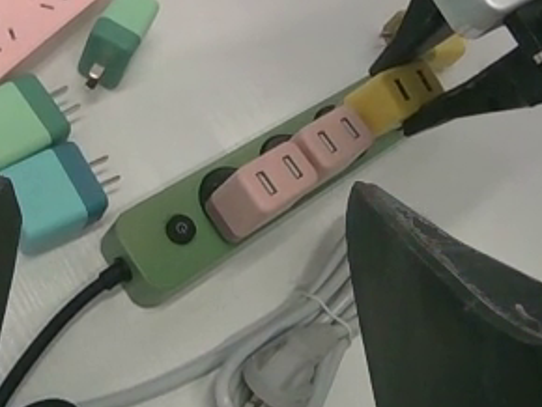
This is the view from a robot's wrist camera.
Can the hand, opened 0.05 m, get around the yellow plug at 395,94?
yes
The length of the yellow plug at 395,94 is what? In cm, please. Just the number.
4.7
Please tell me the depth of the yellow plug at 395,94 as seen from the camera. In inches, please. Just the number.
14.9
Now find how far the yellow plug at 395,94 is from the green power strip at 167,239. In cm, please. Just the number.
13.9
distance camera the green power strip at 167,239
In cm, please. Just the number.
36.5
